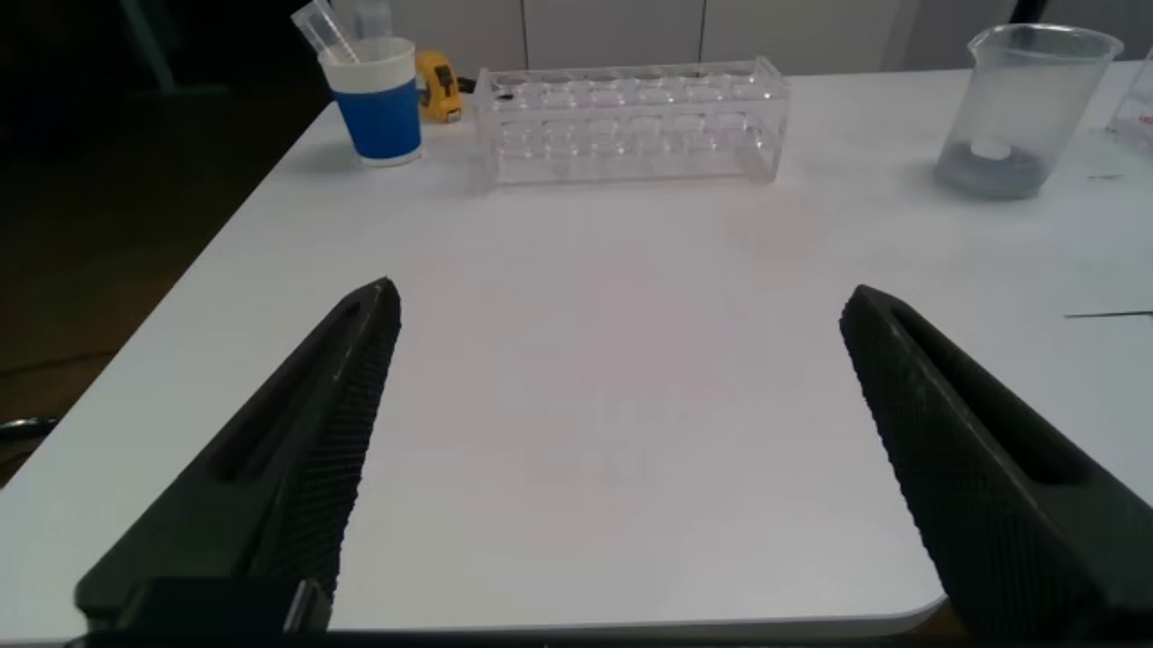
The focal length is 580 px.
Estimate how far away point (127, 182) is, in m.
2.168
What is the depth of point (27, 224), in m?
1.965
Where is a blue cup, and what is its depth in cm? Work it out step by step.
Position in the image: (373, 83)
Edge pixels: (343, 115), (415, 93)
Span in pixels = √((415 − 343)² + (115 − 93)²) = 75 px
Real span ≈ 6.3 cm
Distance from the camera = focal length × real span / span in pixels = 580 × 6.3 / 75 = 48.7 cm
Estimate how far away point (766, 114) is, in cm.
44.2
